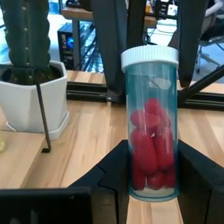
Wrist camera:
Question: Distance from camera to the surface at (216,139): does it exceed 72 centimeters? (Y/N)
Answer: N.

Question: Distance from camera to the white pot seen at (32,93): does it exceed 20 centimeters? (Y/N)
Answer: Y.

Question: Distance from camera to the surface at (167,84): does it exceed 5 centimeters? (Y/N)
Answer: Y.

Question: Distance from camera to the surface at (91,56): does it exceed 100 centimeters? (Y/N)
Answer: Y.

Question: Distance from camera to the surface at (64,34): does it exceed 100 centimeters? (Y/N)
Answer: Y.

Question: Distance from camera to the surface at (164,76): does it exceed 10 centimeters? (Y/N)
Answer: N.

